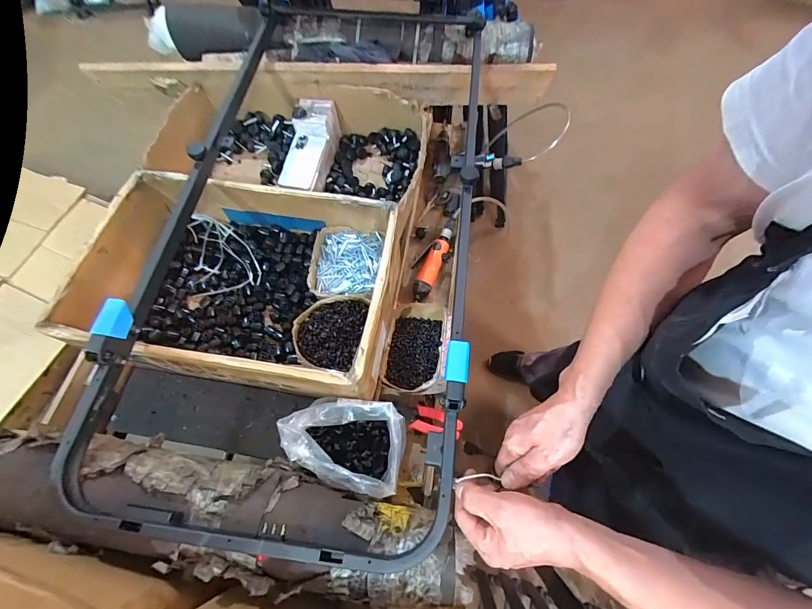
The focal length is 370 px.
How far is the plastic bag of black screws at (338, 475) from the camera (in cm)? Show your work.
Edges: (279, 444), (406, 444)
Real size across the view ≈ 20.0 cm
Size in the image = 406 − 279 = 127 px
Distance = focal length × real size / size in the image = 370 × 20.0 / 127 = 58.3 cm
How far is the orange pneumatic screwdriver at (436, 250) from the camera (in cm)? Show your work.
Edges: (457, 209), (416, 301)
Real size across the view ≈ 23.4 cm
Size in the image = √((457 − 416)² + (301 − 209)²) = 101 px
Distance = focal length × real size / size in the image = 370 × 23.4 / 101 = 85.7 cm
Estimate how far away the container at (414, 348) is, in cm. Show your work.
Edges: (414, 302), (414, 393)
Real size across the view ≈ 17.4 cm
Size in the image = 393 − 302 = 91 px
Distance = focal length × real size / size in the image = 370 × 17.4 / 91 = 70.7 cm
